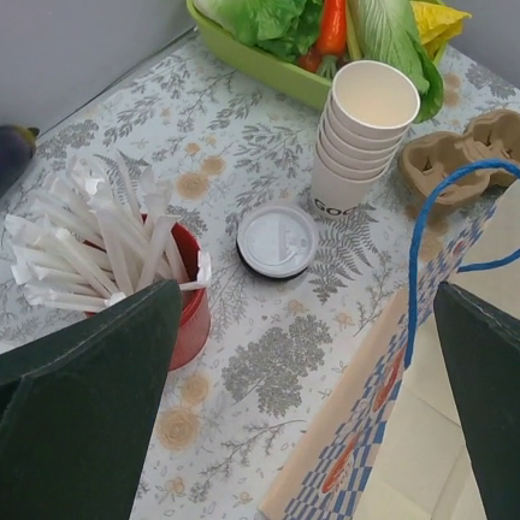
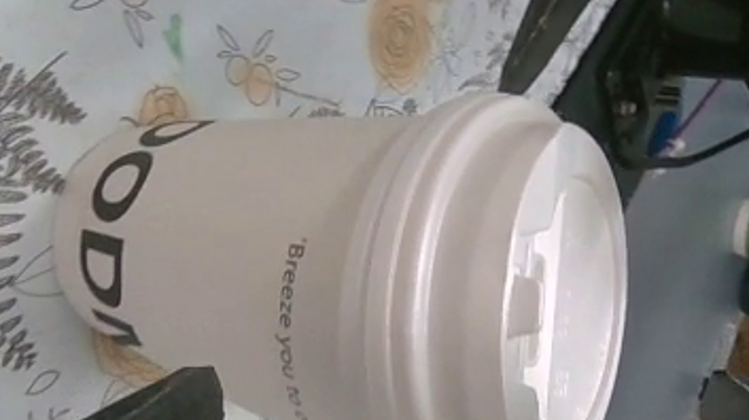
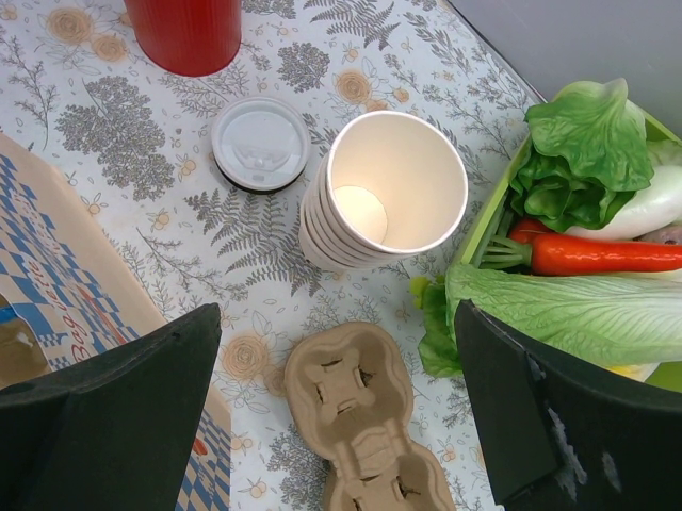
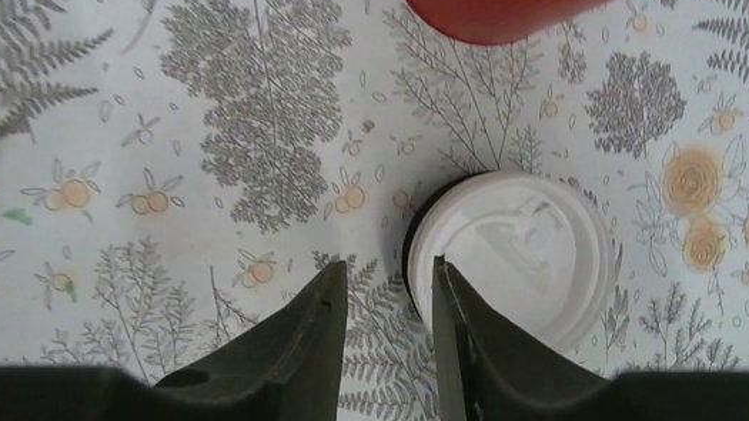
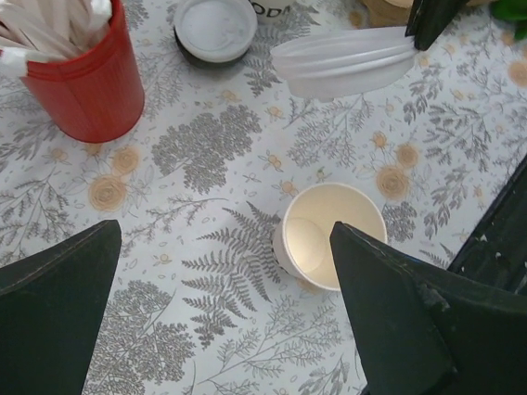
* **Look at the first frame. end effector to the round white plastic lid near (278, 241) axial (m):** 0.267
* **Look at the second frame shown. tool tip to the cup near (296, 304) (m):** 0.035
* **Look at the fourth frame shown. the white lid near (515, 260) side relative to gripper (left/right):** right
